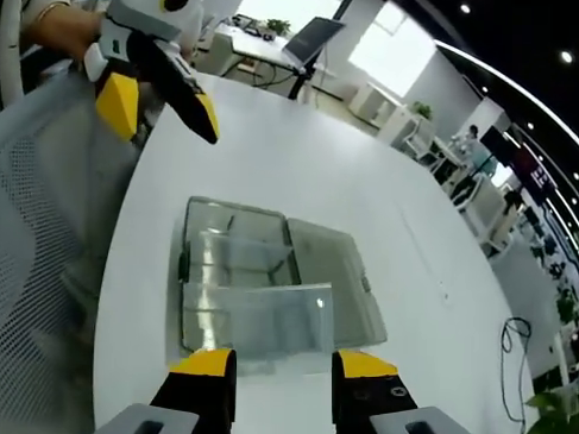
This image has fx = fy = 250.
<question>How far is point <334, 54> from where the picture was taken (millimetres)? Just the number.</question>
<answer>4014</answer>
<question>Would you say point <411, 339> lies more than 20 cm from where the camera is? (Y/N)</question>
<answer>Y</answer>
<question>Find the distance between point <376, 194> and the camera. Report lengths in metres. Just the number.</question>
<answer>0.596</answer>
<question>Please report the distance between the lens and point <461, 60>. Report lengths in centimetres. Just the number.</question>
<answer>375.4</answer>
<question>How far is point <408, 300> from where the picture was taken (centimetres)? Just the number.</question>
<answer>38.2</answer>
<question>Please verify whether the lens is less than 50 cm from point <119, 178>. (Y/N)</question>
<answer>Y</answer>
